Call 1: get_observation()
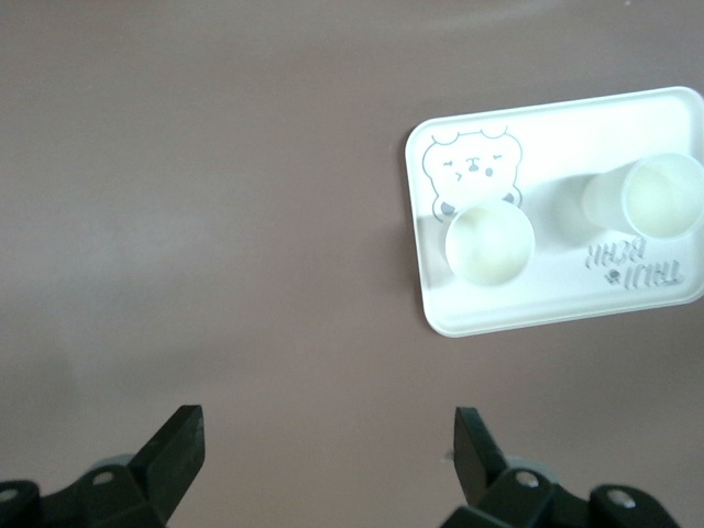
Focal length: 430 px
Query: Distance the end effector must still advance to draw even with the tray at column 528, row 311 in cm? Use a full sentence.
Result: The gripper's remaining advance to be level with the tray at column 528, row 311 is 28.7 centimetres.
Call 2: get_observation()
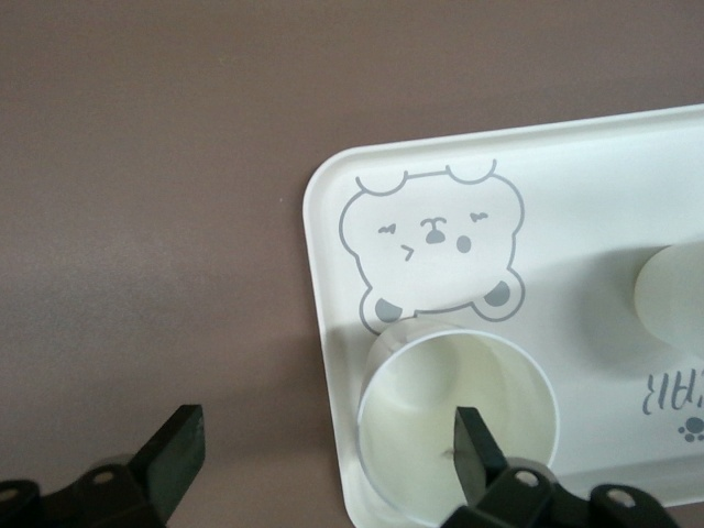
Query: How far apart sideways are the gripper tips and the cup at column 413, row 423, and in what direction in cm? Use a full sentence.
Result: Relative to the jaws, the side-to-side position of the cup at column 413, row 423 is 4.2 centimetres to the right.
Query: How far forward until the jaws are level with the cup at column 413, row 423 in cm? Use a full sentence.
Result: Projected onto the approach axis, the distance from the fingertips to the cup at column 413, row 423 comes to 6.7 centimetres.
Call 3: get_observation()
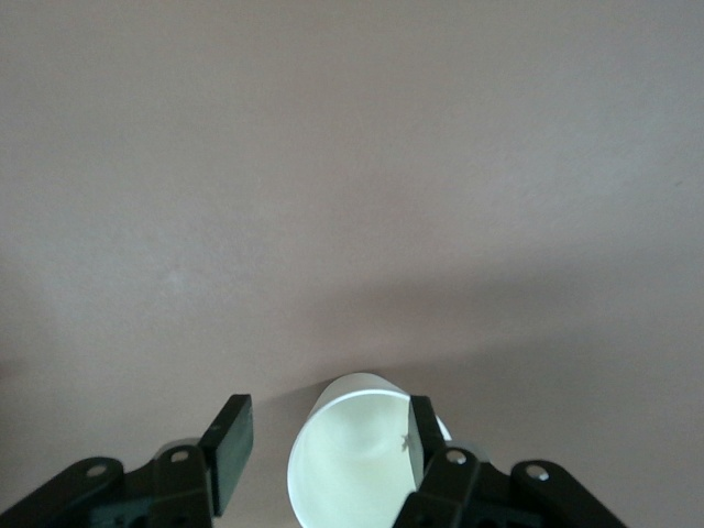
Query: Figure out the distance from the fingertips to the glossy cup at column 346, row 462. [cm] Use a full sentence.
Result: The distance separating the glossy cup at column 346, row 462 from the fingertips is 11.4 centimetres.
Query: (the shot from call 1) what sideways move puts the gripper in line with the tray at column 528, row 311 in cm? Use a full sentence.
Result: To be in line with the tray at column 528, row 311, the fingertips should slide 19.3 centimetres to the right.
